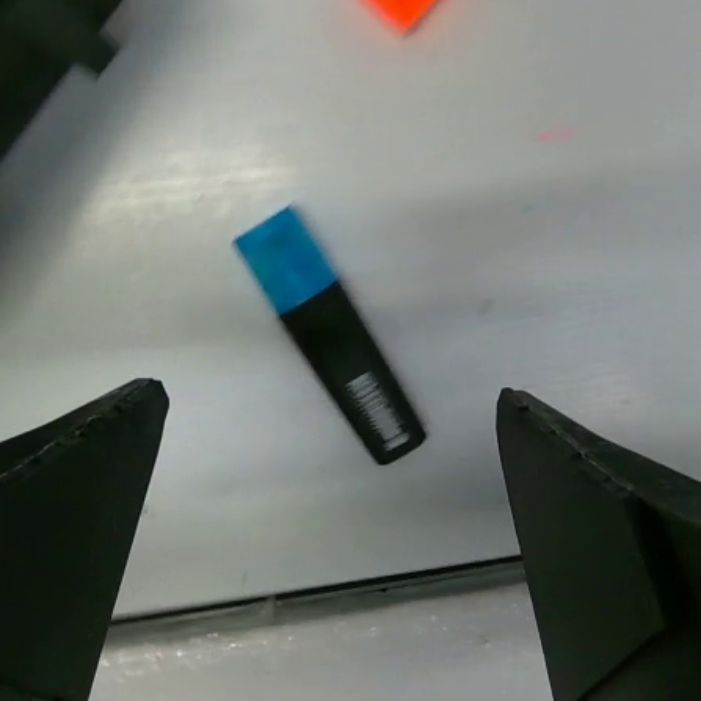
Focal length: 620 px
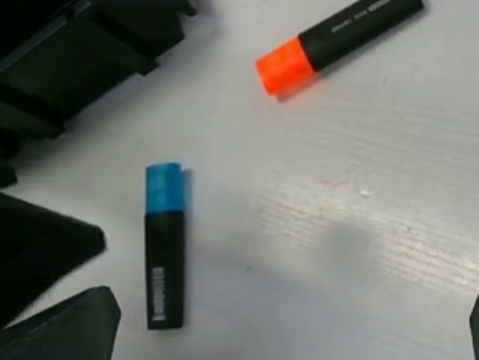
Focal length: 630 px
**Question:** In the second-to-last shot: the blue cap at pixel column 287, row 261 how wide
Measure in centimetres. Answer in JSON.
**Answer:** {"answer_cm": 2.5}

